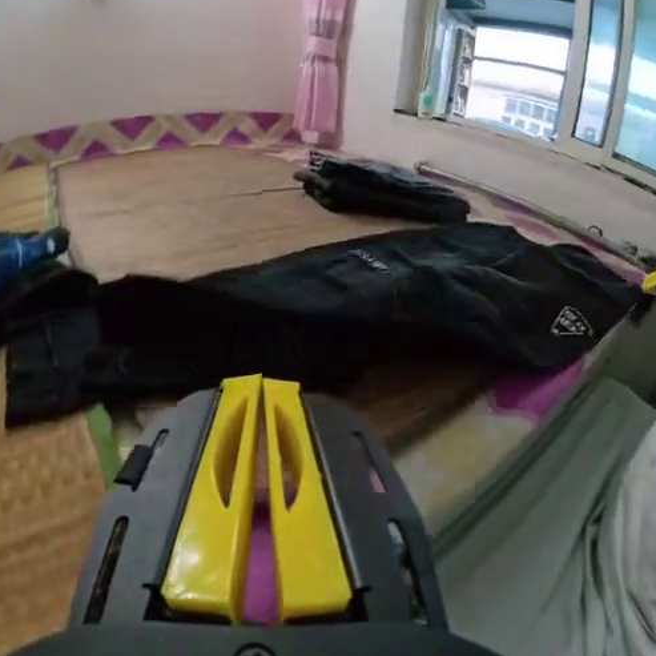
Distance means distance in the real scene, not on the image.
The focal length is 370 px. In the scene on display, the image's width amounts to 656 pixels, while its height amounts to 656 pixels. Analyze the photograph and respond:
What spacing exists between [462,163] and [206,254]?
1279 millimetres

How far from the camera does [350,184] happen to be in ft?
2.38

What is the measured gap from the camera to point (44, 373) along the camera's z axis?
0.24 metres

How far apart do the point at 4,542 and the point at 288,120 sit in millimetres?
2225

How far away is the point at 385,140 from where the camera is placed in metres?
1.66

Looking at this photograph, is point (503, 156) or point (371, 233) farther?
point (503, 156)

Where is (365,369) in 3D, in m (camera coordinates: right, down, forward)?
(0.032, 0.035, 0.321)

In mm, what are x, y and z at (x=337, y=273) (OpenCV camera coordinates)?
(12, -70, 480)

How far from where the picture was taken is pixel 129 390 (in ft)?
0.82

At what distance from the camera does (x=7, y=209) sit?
2.175 ft

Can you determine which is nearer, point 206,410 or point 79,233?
point 206,410

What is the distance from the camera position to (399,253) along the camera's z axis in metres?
0.58

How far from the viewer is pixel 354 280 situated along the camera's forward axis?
46.9cm

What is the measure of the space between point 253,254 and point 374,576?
496 millimetres

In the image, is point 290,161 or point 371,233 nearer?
point 371,233

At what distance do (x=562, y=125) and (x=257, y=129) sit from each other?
1.46 metres

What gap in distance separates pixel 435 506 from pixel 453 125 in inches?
61.19

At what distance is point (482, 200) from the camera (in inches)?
48.08

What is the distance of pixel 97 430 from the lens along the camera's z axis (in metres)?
0.22

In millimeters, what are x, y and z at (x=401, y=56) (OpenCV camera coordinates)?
(360, -1201, 1439)

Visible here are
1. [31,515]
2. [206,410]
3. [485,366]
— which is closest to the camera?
[206,410]

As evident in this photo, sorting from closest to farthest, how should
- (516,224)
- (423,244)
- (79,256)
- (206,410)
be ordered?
(206,410)
(79,256)
(423,244)
(516,224)

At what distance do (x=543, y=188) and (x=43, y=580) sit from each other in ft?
5.04
